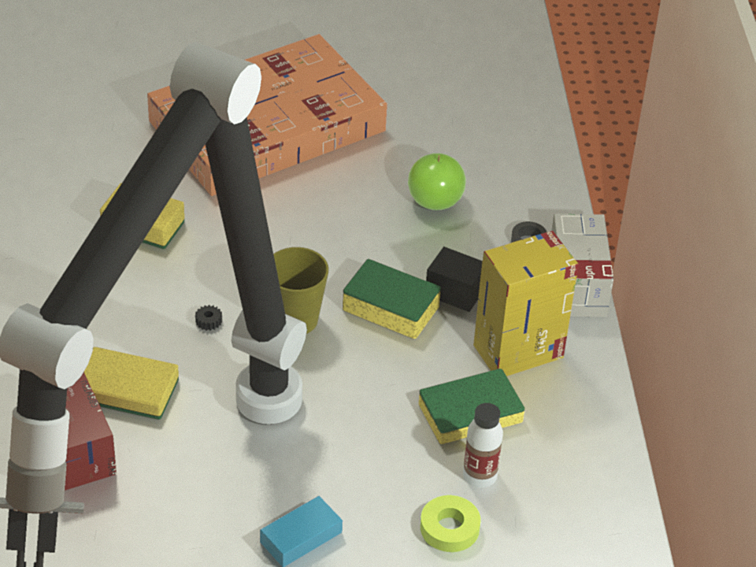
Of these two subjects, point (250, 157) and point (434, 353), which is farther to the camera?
point (434, 353)

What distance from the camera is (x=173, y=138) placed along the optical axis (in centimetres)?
186.2

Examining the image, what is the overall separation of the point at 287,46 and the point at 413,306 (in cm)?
55.7

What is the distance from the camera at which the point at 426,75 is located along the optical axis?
9.354 ft

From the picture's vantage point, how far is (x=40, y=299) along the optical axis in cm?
247.8

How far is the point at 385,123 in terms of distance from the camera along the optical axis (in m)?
2.742

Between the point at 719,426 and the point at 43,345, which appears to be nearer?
the point at 43,345

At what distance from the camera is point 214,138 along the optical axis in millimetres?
1933

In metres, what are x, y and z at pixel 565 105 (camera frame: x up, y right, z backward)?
(0.265, 0.280, -2.812)

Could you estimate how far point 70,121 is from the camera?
274.0cm

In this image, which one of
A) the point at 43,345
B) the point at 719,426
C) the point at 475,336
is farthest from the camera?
the point at 719,426

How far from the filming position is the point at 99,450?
7.310 feet

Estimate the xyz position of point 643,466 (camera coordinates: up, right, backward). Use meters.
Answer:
(-0.225, 0.327, -2.315)

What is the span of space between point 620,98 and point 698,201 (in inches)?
43.81

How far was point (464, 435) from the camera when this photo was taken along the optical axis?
233.0 centimetres

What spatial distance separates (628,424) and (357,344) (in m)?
0.364

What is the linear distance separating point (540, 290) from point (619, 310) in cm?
118.2
